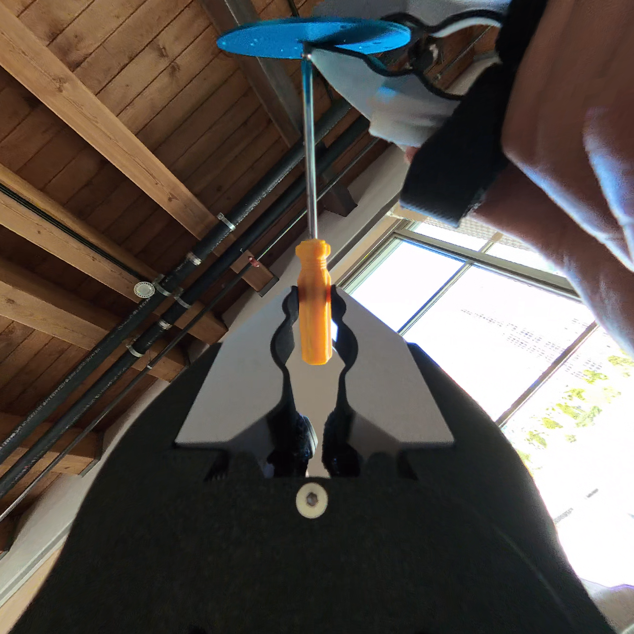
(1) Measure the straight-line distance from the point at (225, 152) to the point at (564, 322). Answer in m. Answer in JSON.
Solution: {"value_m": 2.62}
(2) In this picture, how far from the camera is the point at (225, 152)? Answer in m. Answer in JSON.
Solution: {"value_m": 2.18}
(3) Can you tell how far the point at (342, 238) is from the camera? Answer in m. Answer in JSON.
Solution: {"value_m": 2.42}
